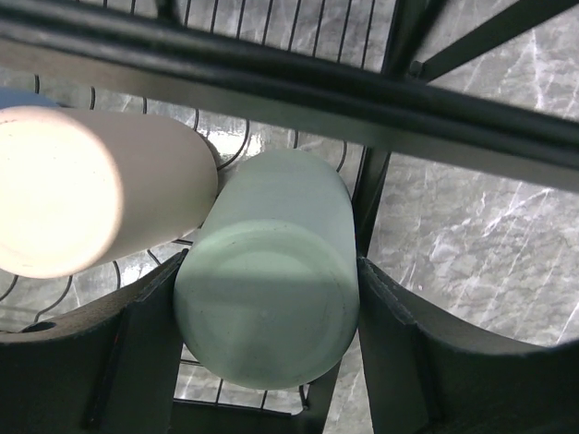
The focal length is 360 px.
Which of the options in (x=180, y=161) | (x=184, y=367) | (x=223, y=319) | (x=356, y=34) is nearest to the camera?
(x=223, y=319)

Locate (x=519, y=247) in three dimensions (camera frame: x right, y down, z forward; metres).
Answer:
(0.194, 0.026, 0.302)

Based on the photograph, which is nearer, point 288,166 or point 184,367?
point 288,166

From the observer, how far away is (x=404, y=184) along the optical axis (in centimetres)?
28.9

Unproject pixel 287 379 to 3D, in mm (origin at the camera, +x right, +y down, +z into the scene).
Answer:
(-1, 54, 117)

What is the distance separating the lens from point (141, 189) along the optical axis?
0.136 m

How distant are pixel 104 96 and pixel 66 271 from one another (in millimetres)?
181

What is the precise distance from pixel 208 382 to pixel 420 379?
0.880 ft

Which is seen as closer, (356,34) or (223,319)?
(223,319)

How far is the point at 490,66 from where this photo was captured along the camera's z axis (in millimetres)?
282

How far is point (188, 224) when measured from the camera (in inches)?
8.59

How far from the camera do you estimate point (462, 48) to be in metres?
0.136

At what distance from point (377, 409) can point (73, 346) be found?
0.081 m

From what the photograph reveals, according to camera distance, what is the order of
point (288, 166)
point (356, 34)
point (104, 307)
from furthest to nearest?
point (356, 34), point (288, 166), point (104, 307)

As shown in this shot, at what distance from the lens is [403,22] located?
238mm

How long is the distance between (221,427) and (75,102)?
257mm

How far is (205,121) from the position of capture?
0.886ft

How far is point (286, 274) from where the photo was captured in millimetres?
110

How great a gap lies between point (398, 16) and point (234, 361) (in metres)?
0.244

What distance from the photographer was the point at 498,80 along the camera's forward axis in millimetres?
284

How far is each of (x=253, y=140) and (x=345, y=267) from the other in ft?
0.597

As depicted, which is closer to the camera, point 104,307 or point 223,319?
point 104,307

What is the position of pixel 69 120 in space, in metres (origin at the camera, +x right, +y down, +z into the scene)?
(-0.074, -0.032, 0.121)
